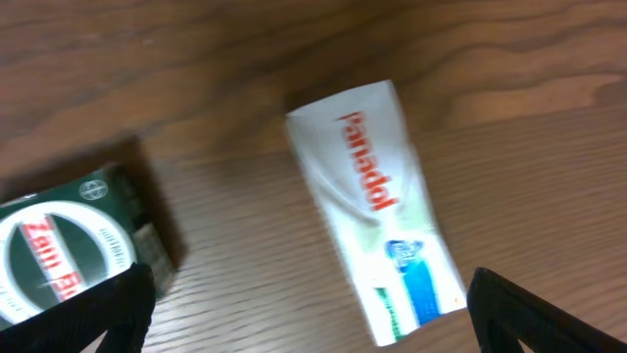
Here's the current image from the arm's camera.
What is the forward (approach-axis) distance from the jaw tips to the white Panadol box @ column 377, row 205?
roughly 5.3 cm
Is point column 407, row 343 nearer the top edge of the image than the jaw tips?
no
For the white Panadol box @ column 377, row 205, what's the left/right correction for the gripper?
right by 3.0 cm
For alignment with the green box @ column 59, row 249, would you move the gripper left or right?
left
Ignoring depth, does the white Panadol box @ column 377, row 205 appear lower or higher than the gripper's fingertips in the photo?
higher
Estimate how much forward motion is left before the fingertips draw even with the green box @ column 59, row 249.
roughly 3.3 cm
